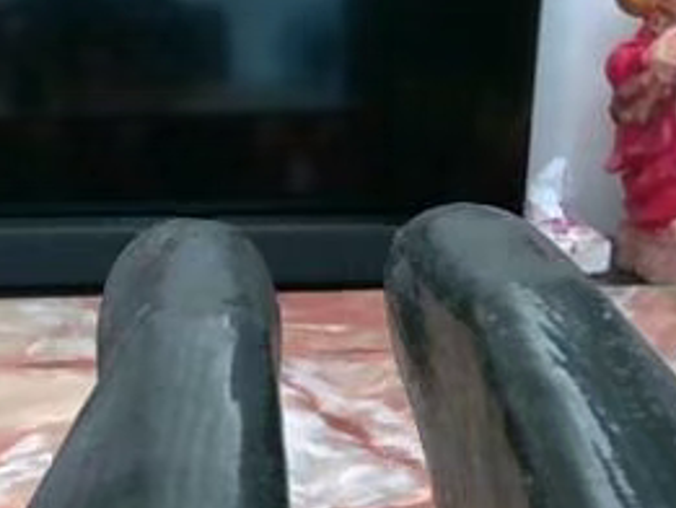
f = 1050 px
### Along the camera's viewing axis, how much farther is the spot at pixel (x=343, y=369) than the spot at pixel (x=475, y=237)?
Approx. 0.587 metres.

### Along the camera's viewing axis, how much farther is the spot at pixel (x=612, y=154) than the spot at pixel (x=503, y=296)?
Approx. 1.403 metres.

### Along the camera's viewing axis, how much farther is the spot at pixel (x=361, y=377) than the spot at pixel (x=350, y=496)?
Approx. 0.154 metres.

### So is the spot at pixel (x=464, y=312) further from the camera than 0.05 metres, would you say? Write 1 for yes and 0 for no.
1

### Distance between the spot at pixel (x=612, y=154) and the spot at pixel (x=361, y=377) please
Approx. 0.914 metres.

